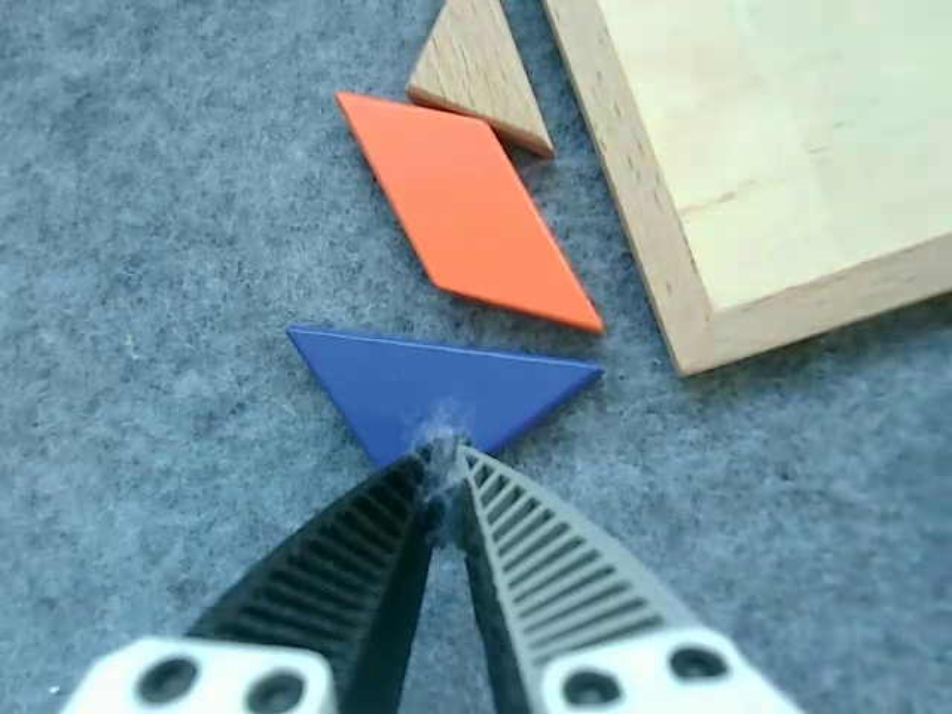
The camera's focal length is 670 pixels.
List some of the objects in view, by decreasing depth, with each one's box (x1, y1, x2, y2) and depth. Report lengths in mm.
1. wooden triangle block: [406, 0, 555, 158], 138 mm
2. orange parallelogram block: [336, 92, 604, 333], 136 mm
3. blue triangle block: [287, 326, 602, 467], 134 mm
4. wooden tray: [543, 0, 952, 373], 130 mm

